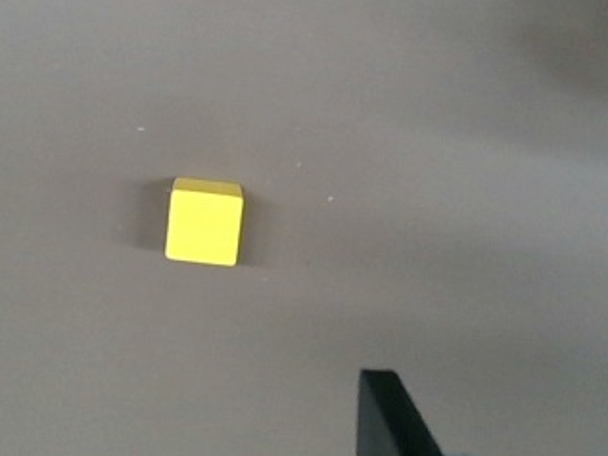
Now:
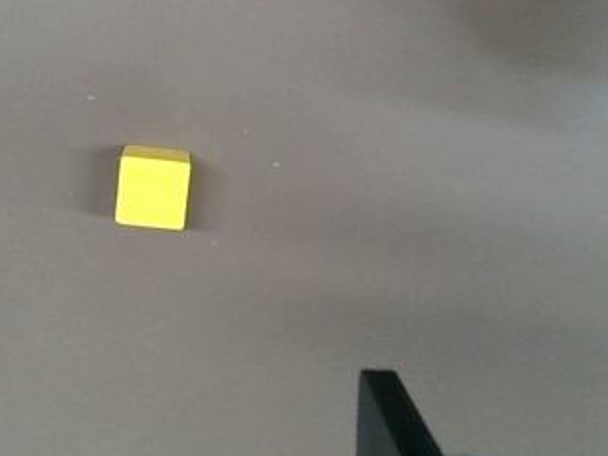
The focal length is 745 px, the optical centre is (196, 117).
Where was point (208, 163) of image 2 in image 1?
[260, 197]
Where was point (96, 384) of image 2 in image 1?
[144, 421]
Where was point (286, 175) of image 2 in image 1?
[341, 209]
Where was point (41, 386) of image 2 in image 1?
[87, 422]
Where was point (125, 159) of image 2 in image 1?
[175, 193]
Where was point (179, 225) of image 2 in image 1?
[230, 260]
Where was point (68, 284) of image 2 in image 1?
[116, 319]
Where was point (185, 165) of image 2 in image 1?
[236, 199]
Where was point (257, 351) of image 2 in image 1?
[310, 391]
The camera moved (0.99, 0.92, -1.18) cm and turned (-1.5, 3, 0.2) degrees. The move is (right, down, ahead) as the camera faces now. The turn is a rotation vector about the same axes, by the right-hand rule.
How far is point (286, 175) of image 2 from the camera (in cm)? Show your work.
Same point in image 1: (341, 209)
Lens distortion: small
With the camera's turn undone = (341, 209) rotated by (1.5, -3, -0.2) degrees = (301, 188)
Shift in x = 301 - 286 = 15 px
Pixels from centre = 301 - 196 = 105 px
Depth = (focal length * move right - pixels from centre * move ahead) / shift = (745 * 0.99 - 105 * (-1.18)) / 15 = (737.55 - (-123.9)) / 15 = 861.45 / 15 = 57.4 cm
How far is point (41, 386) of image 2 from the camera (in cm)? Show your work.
Same point in image 1: (87, 422)
Lens distortion: small
With the camera's turn undone = (87, 422) rotated by (1.5, -3, -0.2) degrees = (49, 403)
Shift in y = 403 - 386 = 17 px
Pixels from centre = 403 - 117 = 286 px
Depth = (focal length * move down - pixels from centre * move ahead) / shift = (745 * 0.92 - 286 * (-1.18)) / 17 = (685.4 - (-337.48)) / 17 = 1022.88 / 17 = 60.2 cm
